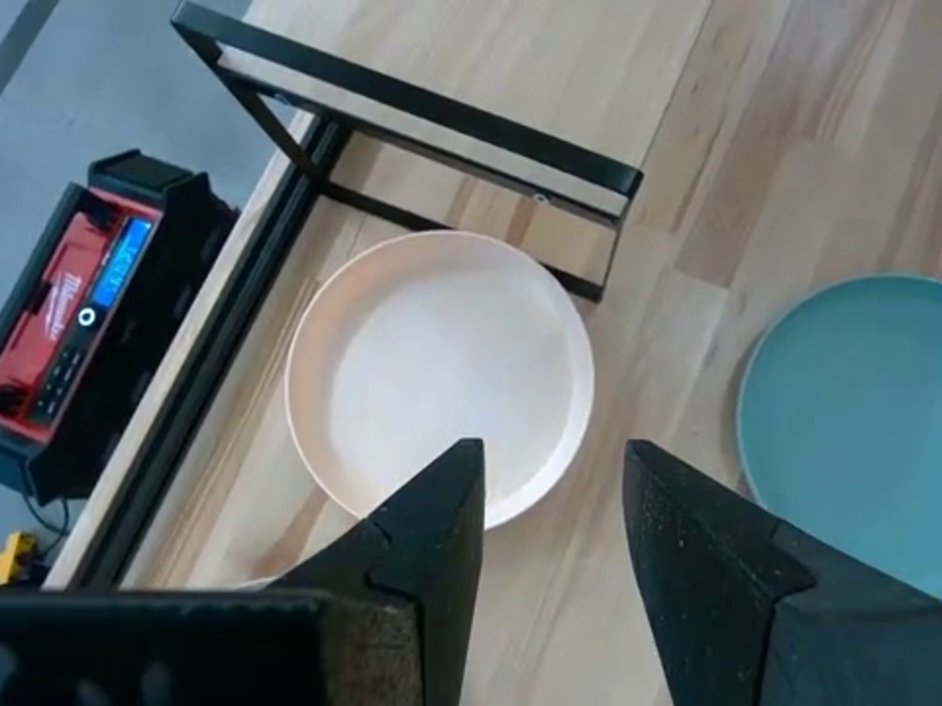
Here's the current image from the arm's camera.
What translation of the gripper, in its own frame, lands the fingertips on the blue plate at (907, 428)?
22.9 centimetres to the right / 11.2 centimetres down / 24.2 centimetres forward.
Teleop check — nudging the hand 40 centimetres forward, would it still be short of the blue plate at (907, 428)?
No.
